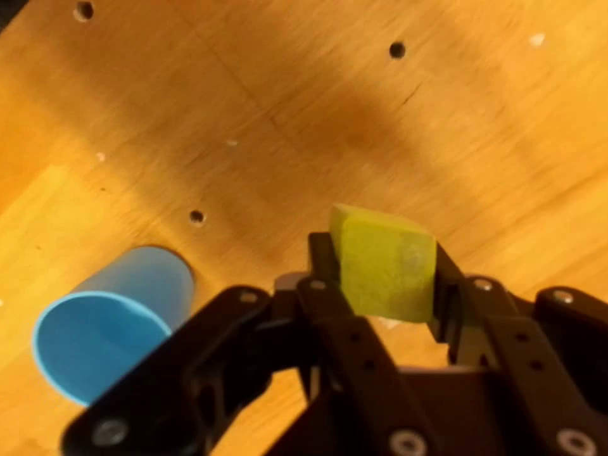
In this photo, does the small yellow block at pixel column 388, row 268 lie less than 100 mm from the point the shot was taken from? Answer yes or no.
No.
Ranking pixel column 590, row 225 and pixel column 348, row 384 by distance from the camera, which comes out farther?
Pixel column 590, row 225 sits farther back.
Which one is less deep in the scene, pixel column 243, row 310 or pixel column 35, row 55?
pixel column 243, row 310
